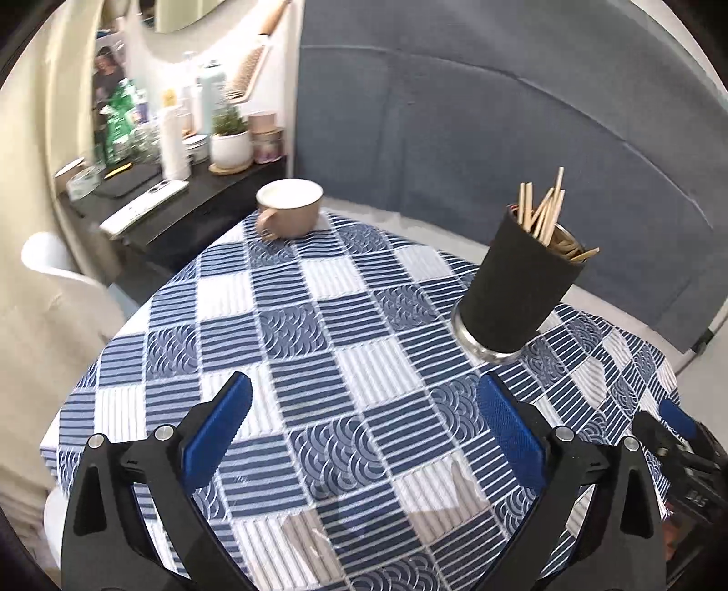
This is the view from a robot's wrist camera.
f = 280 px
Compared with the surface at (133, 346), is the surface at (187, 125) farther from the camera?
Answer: Yep
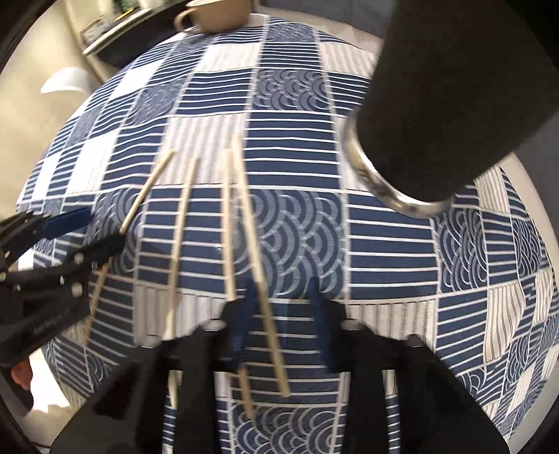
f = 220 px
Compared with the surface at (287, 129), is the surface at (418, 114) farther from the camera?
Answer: Nope
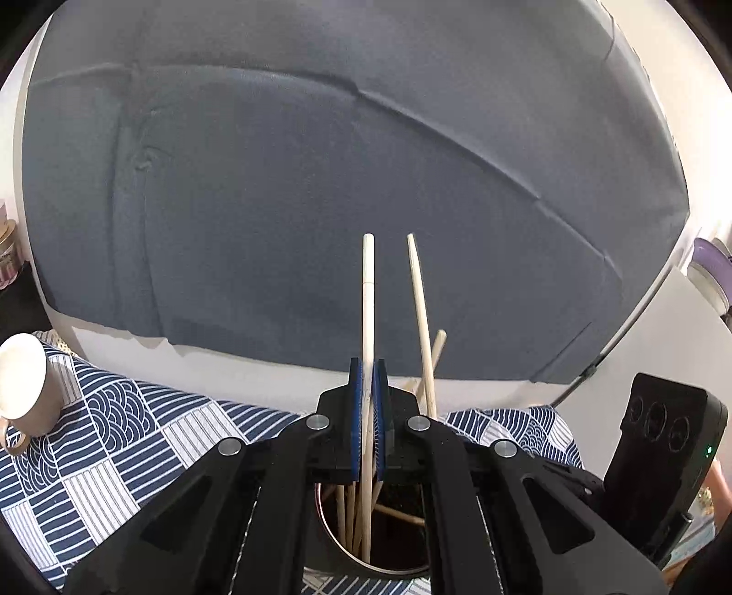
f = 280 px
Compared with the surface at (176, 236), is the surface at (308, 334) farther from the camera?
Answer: Yep
